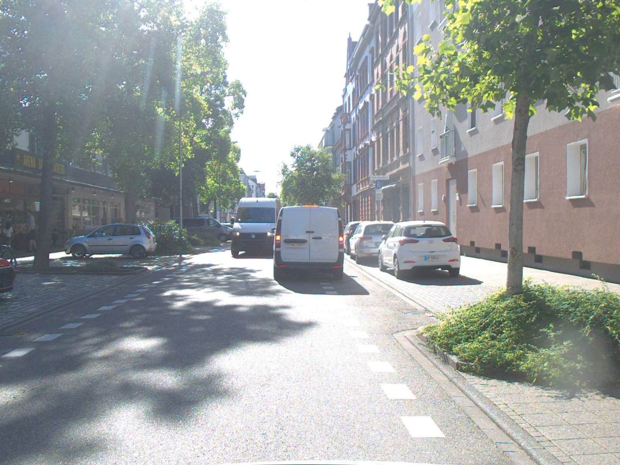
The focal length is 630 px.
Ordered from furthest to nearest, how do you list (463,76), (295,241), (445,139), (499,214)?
1. (445,139)
2. (499,214)
3. (295,241)
4. (463,76)

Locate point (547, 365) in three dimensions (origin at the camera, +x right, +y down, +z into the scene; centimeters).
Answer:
(229, 123, 606)

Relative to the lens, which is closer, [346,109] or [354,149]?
[354,149]

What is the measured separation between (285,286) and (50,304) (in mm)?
5210

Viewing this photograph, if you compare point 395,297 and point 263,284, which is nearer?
point 395,297

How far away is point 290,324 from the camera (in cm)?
952

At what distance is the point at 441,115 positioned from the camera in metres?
7.30

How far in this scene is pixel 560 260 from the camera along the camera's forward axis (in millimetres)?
17077

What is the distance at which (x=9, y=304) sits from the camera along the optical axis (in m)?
12.3

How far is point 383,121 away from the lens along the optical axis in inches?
1753

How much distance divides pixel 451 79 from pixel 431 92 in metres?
0.29

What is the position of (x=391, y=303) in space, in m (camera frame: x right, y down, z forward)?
(1.59, 1.32, 12.26)

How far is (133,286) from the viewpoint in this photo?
624 inches

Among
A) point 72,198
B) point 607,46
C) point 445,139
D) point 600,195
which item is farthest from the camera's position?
point 72,198

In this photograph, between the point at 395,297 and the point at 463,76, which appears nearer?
the point at 463,76

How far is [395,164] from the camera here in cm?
4083

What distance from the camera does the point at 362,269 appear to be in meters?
20.6

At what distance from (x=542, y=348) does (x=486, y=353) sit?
0.55 meters

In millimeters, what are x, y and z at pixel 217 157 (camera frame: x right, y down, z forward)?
(-8230, -6319, 55292)

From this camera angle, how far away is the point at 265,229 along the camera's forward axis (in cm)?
2735

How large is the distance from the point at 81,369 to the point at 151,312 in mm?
4231

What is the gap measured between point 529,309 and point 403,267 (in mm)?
9699

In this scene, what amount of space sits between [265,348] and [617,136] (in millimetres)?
10008
